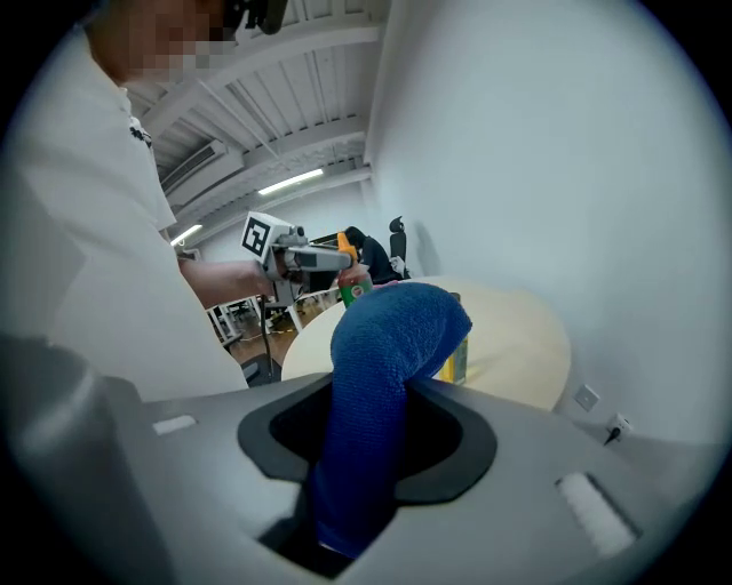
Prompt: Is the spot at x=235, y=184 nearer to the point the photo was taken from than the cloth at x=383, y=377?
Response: No

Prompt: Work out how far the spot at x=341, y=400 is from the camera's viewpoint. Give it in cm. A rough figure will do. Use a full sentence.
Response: The distance from the camera to the spot at x=341, y=400 is 8cm.

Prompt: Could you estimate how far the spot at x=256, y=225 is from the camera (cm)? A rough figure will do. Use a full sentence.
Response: Measured from the camera, the spot at x=256, y=225 is 24cm away.

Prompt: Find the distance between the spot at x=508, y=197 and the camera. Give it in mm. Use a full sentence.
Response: In this image, the depth of the spot at x=508, y=197 is roughly 576mm.

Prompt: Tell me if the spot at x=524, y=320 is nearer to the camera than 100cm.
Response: Yes

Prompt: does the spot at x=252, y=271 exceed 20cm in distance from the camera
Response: Yes

